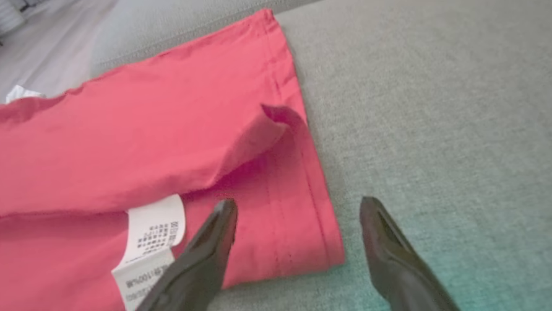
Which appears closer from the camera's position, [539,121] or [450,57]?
[539,121]

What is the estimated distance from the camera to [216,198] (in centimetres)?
13.5

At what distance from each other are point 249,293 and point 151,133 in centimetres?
12.7

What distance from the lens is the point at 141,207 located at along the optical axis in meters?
0.14

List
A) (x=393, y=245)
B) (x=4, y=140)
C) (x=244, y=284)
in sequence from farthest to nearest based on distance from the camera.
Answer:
(x=4, y=140), (x=244, y=284), (x=393, y=245)

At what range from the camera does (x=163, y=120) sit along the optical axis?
203 millimetres

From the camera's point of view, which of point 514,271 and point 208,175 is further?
point 208,175

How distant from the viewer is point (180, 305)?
68mm

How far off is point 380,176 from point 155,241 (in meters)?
0.10

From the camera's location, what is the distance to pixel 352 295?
99mm

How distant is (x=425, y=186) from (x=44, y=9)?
149.84 inches

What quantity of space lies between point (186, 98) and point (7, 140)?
0.532 feet

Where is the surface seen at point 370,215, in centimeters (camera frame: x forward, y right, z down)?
(9.3, 3.0, 1.9)

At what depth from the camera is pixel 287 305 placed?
0.10 metres

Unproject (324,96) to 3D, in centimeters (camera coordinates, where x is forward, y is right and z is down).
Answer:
(17.5, 2.8, -3.3)

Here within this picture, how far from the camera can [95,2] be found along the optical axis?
94.20 inches

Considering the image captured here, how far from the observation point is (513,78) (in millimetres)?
146
